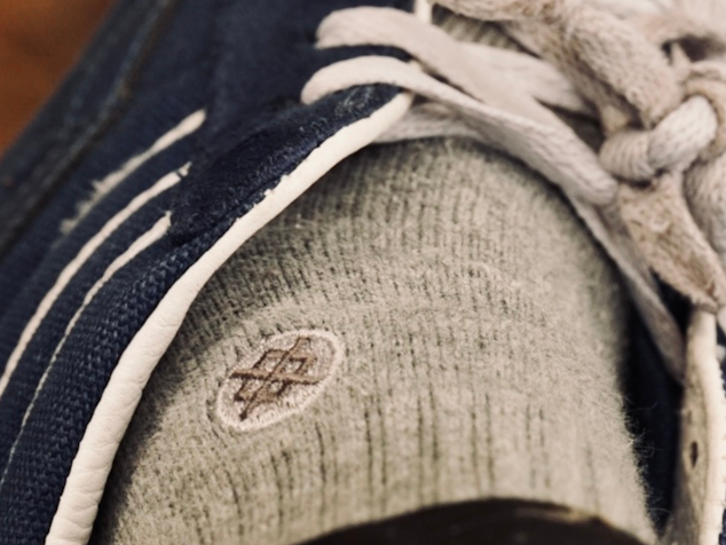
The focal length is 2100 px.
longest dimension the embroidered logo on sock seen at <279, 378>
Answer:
2.1 centimetres.
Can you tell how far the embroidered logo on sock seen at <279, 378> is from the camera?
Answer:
30.7 centimetres.
